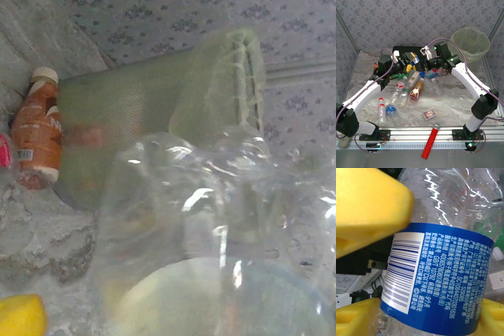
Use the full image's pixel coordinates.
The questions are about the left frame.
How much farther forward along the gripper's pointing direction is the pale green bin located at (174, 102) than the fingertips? around 353 mm
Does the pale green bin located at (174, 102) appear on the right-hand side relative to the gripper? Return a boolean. false
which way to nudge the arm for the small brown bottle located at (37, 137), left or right left
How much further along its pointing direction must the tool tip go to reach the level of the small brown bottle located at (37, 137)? around 310 mm
